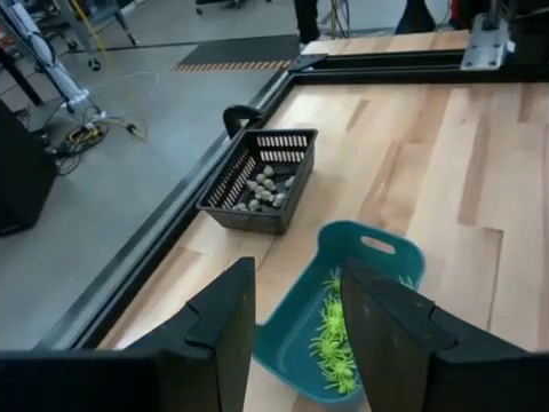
**Question:** What is the depth value of the point at (149, 204) (metres)? Number only.
**Answer:** 1.96

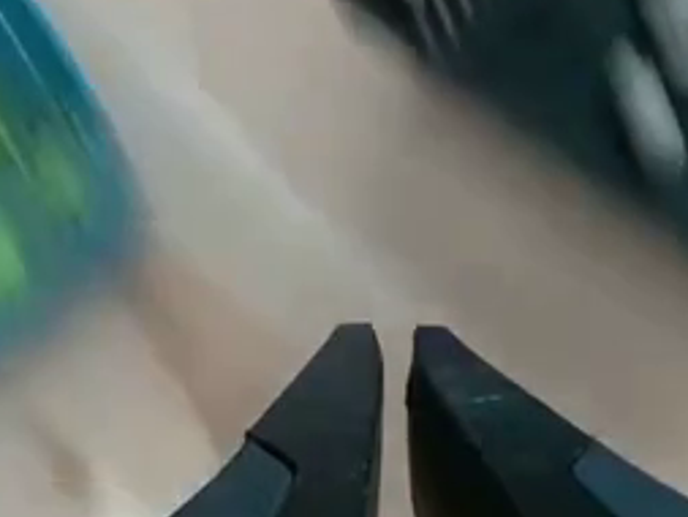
**Question:** What is the depth value of the point at (164, 333) (metres)? Number only.
**Answer:** 0.23

